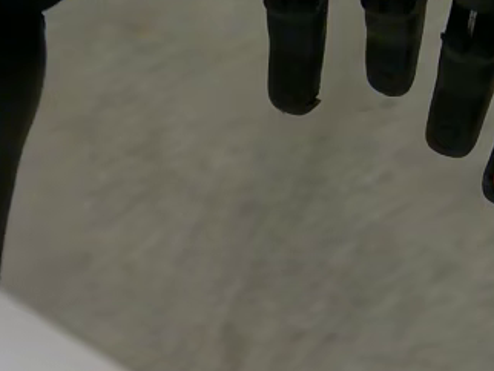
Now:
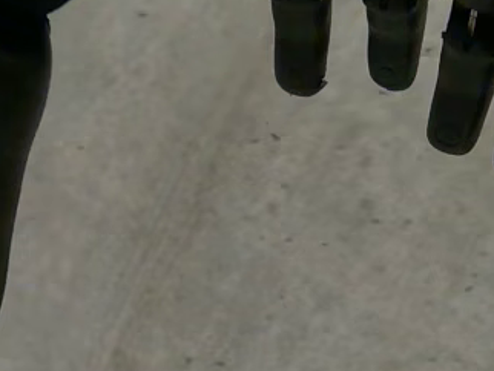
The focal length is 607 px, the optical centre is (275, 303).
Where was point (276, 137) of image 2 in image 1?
[387, 106]
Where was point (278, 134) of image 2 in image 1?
[388, 103]
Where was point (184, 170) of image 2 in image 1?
[295, 143]
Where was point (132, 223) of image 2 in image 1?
[242, 197]
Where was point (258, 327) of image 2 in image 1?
[371, 299]
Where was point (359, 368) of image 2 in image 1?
[478, 341]
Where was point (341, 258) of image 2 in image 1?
[458, 226]
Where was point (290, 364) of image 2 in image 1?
[404, 337]
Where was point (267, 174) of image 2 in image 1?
[380, 142]
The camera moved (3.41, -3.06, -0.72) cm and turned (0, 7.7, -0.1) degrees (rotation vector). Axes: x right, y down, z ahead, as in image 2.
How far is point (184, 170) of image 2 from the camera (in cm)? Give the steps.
Same point in image 1: (295, 143)
Lens distortion: small
Corrected for the turn = (295, 143) rotated by (0, -7.7, 0.1) degrees = (213, 142)
Shift in x = 213 - 184 = 29 px
Pixels from centre = 213 - 275 = -62 px
Depth = (focal length * move right - pixels from centre * move ahead) / shift = (607 * 3.41 - (-62) * (-0.72)) / 29 = (2069.87 - 44.64) / 29 = 2025.23 / 29 = 69.8 cm
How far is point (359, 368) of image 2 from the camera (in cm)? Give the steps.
Same point in image 1: (478, 341)
Lens distortion: small
Corrected for the turn = (478, 341) rotated by (0, -7.7, 0.1) degrees = (391, 340)
Shift in x = 391 - 359 = 32 px
Pixels from centre = 391 - 275 = 116 px
Depth = (focal length * move right - pixels from centre * move ahead) / shift = (607 * 3.41 - 116 * (-0.72)) / 32 = (2069.87 - (-83.52)) / 32 = 2153.39 / 32 = 67.3 cm
